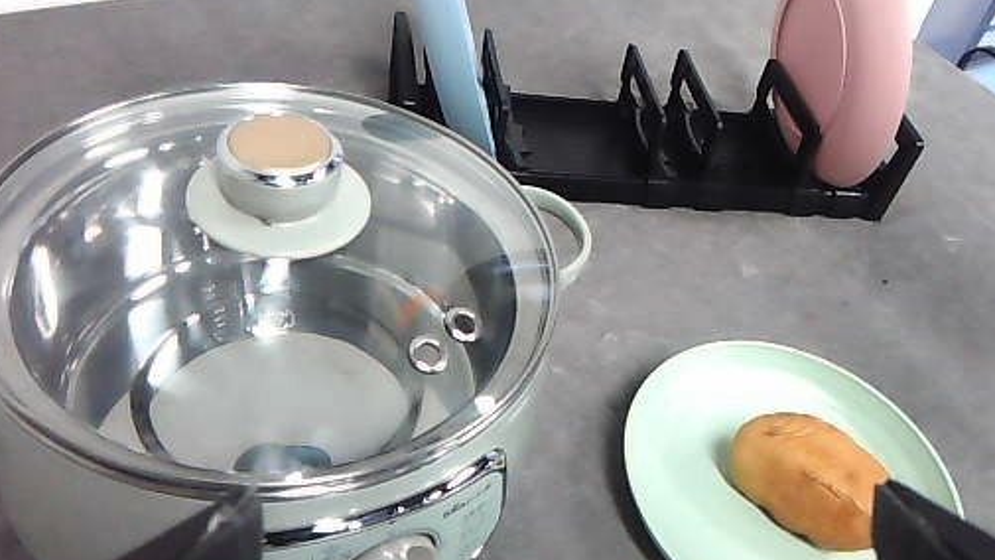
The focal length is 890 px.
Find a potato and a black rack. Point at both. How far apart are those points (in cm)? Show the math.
Potato: pixel (796, 464), depth: about 48.8 cm
Black rack: pixel (682, 152), depth: about 73.3 cm
Offset in the image plane: about 21.1 cm
Depth offset = 73.3 - 48.8 = 24.5 cm
Total distance = sqrt(offset in the image plane^2 + depth offset^2) = sqrt(21.1^2 + 24.5^2) = 32.3 cm
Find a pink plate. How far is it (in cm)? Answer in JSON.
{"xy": [840, 30], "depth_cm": 64.4}
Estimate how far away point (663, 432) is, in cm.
53.7
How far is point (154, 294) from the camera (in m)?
0.45
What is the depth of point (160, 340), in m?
0.46
